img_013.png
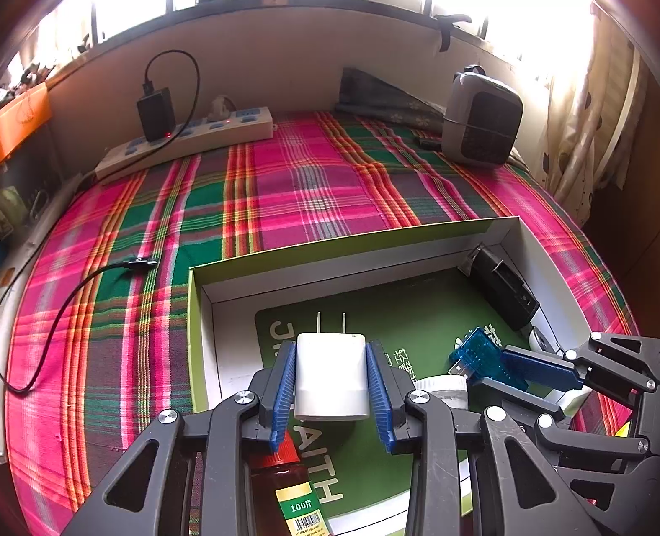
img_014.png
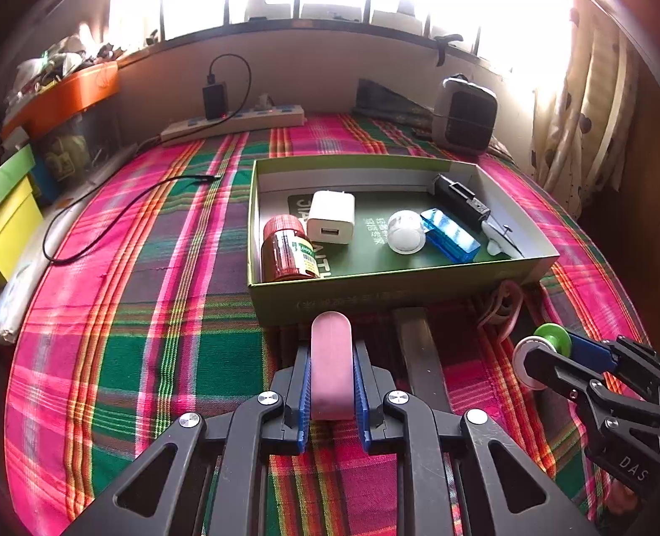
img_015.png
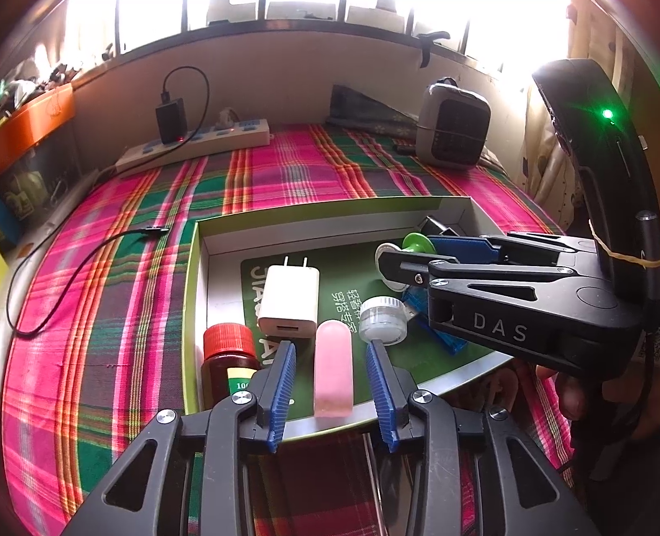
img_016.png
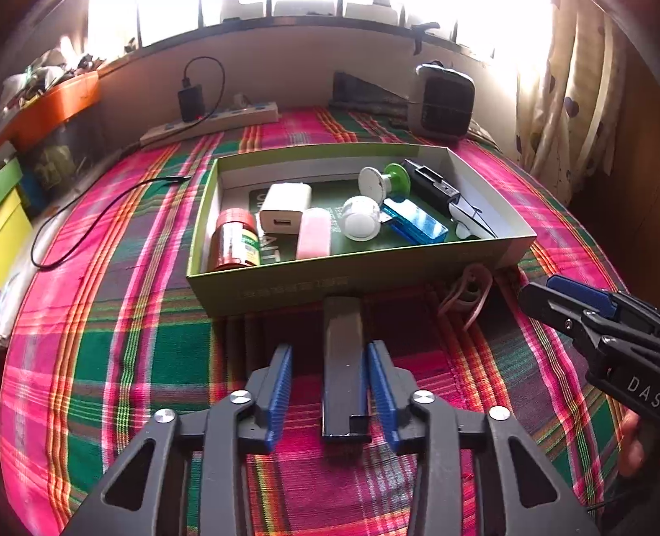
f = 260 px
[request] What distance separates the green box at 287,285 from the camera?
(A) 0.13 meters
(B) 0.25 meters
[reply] (A)
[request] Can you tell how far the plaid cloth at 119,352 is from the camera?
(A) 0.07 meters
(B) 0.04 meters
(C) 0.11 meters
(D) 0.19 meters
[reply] (C)
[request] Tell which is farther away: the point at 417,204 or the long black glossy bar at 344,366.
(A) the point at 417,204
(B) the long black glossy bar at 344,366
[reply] (A)
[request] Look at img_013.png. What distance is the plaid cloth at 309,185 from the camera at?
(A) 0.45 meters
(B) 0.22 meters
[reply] (B)
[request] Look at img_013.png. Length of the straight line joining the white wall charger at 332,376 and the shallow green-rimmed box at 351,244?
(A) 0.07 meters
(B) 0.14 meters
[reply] (A)
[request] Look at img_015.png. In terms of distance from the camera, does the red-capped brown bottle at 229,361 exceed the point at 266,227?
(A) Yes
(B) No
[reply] (B)
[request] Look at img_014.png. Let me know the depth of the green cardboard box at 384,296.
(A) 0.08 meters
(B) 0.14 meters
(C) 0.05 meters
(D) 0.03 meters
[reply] (B)
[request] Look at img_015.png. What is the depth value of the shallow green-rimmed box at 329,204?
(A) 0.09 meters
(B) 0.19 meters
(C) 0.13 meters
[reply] (B)
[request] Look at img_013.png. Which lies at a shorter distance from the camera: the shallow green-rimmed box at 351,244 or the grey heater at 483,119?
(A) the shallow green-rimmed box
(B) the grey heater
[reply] (A)
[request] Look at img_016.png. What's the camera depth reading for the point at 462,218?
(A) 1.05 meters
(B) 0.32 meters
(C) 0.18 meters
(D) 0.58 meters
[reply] (C)
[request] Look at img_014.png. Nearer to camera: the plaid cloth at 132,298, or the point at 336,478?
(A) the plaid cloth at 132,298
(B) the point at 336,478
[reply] (B)
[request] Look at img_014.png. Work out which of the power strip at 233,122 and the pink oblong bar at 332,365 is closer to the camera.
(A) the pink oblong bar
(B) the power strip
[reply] (A)
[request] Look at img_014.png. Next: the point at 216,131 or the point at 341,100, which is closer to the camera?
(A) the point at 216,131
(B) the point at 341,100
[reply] (A)
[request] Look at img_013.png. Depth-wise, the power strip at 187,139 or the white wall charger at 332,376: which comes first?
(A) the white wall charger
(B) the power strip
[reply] (A)
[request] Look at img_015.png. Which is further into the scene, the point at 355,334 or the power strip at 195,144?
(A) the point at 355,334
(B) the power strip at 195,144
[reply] (B)
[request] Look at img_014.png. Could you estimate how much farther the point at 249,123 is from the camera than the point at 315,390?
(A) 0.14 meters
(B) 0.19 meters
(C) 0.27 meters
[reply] (C)
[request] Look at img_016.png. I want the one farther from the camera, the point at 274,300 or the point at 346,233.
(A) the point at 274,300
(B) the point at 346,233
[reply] (B)
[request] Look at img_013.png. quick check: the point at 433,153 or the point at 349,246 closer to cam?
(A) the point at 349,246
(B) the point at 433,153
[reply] (A)
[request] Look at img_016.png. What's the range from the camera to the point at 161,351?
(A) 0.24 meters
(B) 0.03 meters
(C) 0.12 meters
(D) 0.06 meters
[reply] (C)
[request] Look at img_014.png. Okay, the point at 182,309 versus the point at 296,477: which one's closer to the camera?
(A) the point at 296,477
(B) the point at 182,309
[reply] (A)
